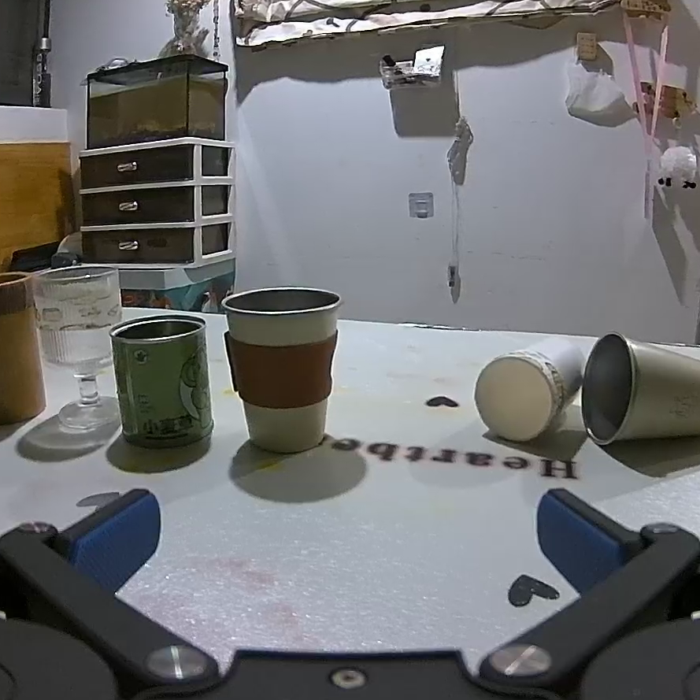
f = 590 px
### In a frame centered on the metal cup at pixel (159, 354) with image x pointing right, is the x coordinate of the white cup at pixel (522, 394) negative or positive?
Positive.

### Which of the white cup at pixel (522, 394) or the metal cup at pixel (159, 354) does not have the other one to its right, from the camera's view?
The white cup.

